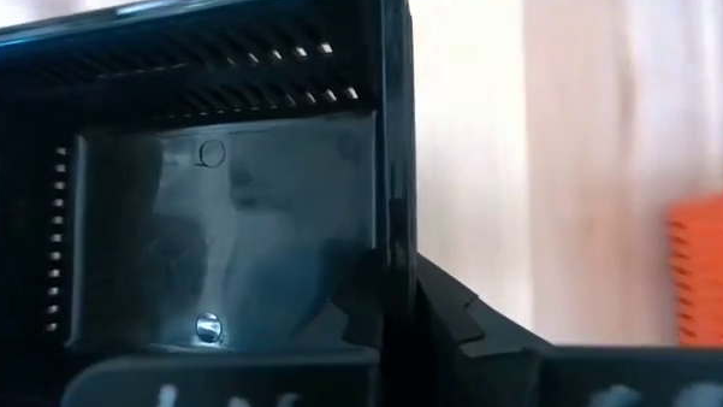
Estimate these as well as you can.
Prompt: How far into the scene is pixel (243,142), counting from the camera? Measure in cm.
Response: 15.5 cm

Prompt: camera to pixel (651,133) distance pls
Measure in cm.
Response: 19.5 cm

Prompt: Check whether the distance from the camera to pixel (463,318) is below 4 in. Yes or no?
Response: yes

